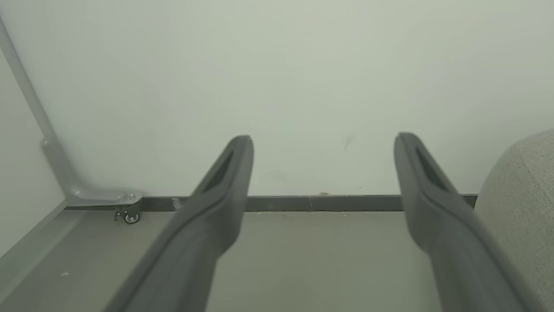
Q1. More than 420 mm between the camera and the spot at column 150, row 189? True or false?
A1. True

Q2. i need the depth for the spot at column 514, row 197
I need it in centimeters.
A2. 39.1

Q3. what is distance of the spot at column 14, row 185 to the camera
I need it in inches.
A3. 34.9

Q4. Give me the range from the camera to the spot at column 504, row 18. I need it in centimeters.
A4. 58.6

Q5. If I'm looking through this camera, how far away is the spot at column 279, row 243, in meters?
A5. 0.841

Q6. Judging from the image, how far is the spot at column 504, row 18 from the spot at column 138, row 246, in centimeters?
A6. 93.8

